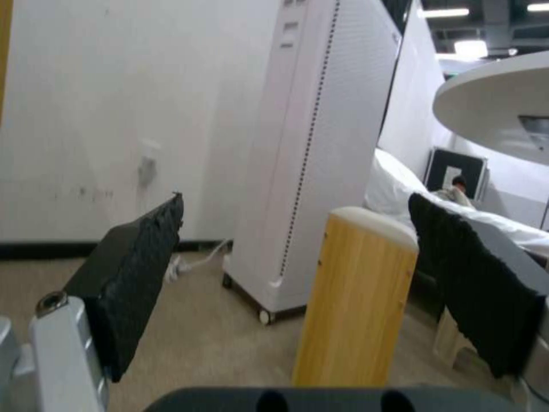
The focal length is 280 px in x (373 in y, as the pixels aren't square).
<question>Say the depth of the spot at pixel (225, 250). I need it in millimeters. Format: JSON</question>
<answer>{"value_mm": 1594}</answer>
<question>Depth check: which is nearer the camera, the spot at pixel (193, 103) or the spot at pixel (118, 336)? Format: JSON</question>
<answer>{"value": "spot at pixel (118, 336)"}</answer>
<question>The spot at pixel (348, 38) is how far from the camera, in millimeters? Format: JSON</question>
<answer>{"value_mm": 998}</answer>
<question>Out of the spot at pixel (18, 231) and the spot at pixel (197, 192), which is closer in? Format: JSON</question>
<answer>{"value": "spot at pixel (18, 231)"}</answer>
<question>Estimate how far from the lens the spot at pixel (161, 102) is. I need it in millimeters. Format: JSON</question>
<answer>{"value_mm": 1166}</answer>
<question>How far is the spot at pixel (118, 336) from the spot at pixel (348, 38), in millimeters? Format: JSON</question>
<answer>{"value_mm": 1087}</answer>
